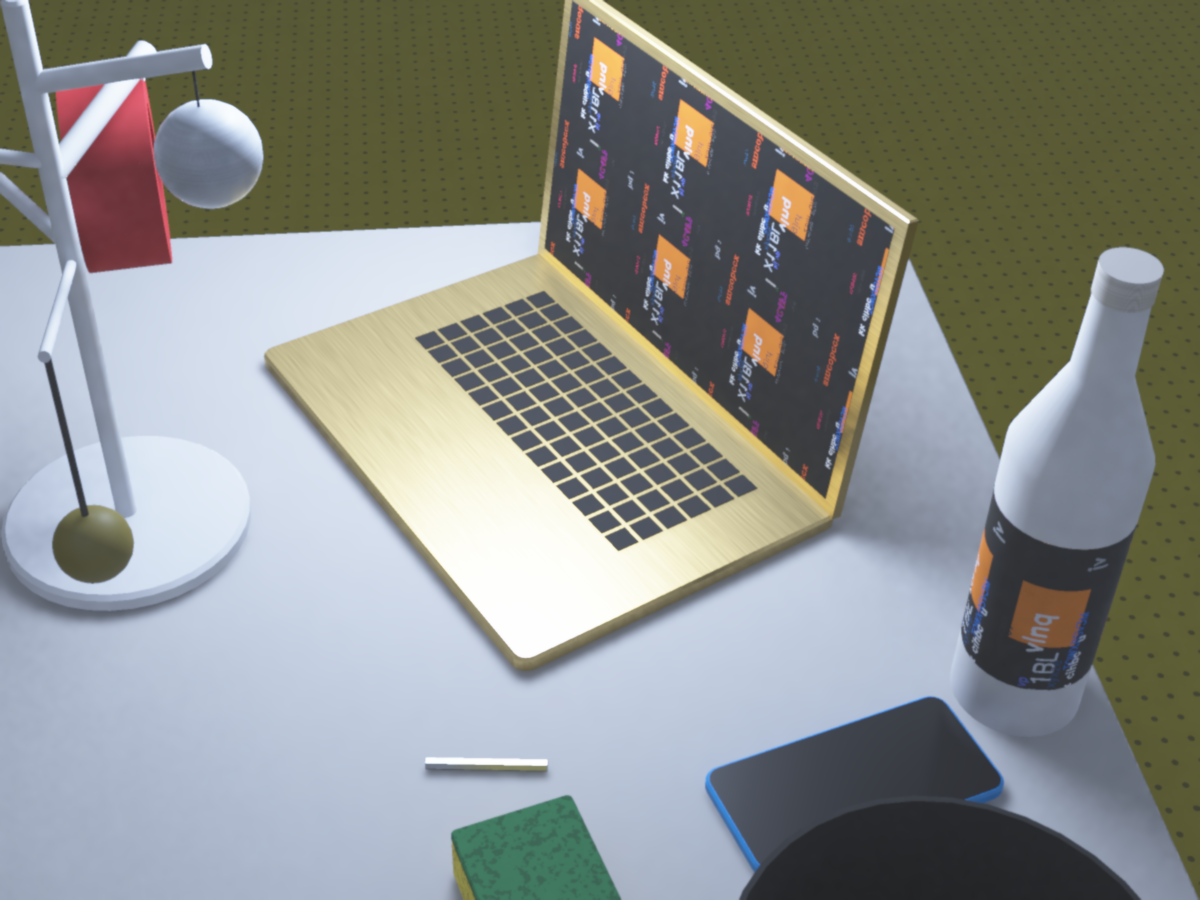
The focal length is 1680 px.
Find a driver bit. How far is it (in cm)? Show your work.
Location: (486, 764)
Edge pixels: (425, 763), (547, 765)
Apparent size = √((547 − 425)² + (765 − 763)²) = 122 px
Actual size ≈ 6.8 cm
Distance from the camera = focal length × actual size ÷ apparent size = 1680 × 6.8 ÷ 122 = 93.6 cm
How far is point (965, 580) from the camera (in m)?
1.060
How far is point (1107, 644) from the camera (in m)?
2.305
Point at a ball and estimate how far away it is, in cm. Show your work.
Location: (93, 544)
Edge pixels: (52, 544), (133, 544)
Apparent size = 133 − 52 = 81 px
Actual size ≈ 3.9 cm
Distance from the camera = focal length × actual size ÷ apparent size = 1680 × 3.9 ÷ 81 = 80.9 cm
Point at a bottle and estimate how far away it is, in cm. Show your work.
Location: (1061, 518)
Edge pixels: (999, 469), (1139, 512)
Apparent size = √((1139 − 999)² + (512 − 469)²) = 146 px
Actual size ≈ 7.4 cm
Distance from the camera = focal length × actual size ÷ apparent size = 1680 × 7.4 ÷ 146 = 85.2 cm
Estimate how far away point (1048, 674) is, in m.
0.929
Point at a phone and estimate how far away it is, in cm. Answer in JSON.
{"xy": [850, 773], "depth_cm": 93.1}
